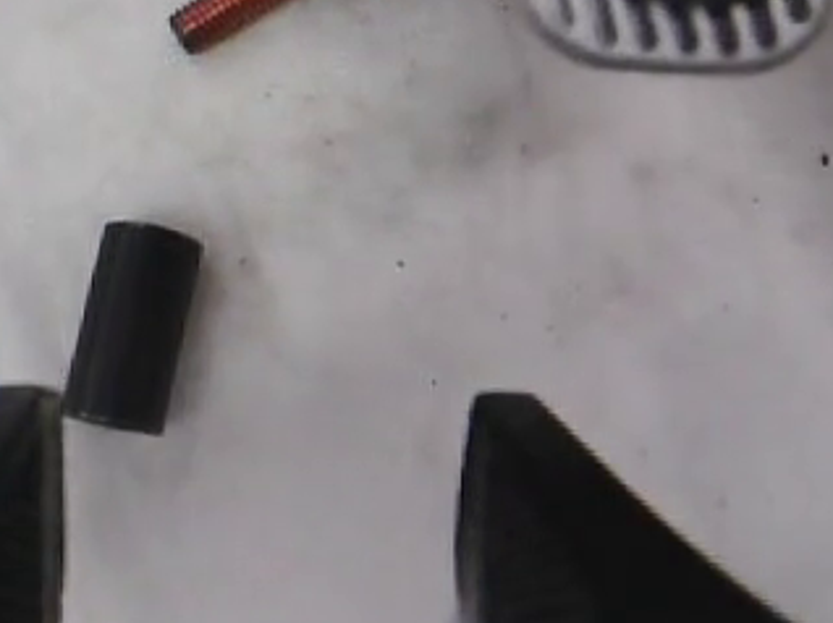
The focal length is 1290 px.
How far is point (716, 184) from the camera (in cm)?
23.7
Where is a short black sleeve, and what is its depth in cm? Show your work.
Pixel: (132, 323)
Opposite edges: (109, 428), (157, 227)
Apparent size = sqrt((157 - 109)^2 + (428 - 227)^2) = 207 px
Real size: about 3.4 cm
Depth = focal length * real size / apparent size = 1290 * 3.4 / 207 = 21.2 cm
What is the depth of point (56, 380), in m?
0.225
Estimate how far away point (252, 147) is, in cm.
23.6
